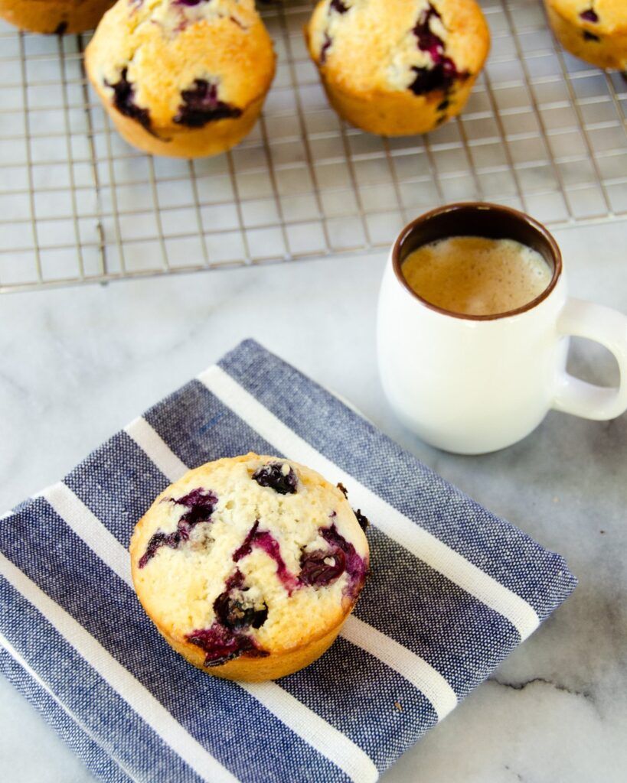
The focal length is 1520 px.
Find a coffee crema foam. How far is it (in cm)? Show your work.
Pixel: (476, 274)
Endpoints: (403, 271), (550, 277)
Size in pixels = √((550 - 403)² + (277 - 271)²) = 147 px
Actual size ≈ 5.5 cm
Depth = focal length · actual size / size in pixels = 1520 · 5.5 / 147 = 56.9 cm
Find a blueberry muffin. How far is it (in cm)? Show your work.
Pixel: (250, 566)
Endpoints: (135, 585), (367, 547)
Size in pixels = √((367 - 135)² + (585 - 547)²) = 235 px
Actual size ≈ 7.7 cm
Depth = focal length · actual size / size in pixels = 1520 · 7.7 / 235 = 49.8 cm
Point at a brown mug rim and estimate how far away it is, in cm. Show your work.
Pixel: (481, 207)
Endpoints: (392, 250), (561, 264)
Size in pixels = √((561 - 392)² + (264 - 250)²) = 170 px
Actual size ≈ 6.1 cm
Depth = focal length · actual size / size in pixels = 1520 · 6.1 / 170 = 54.5 cm
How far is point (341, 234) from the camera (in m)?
0.68
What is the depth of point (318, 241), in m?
0.68
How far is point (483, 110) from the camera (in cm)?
71.6
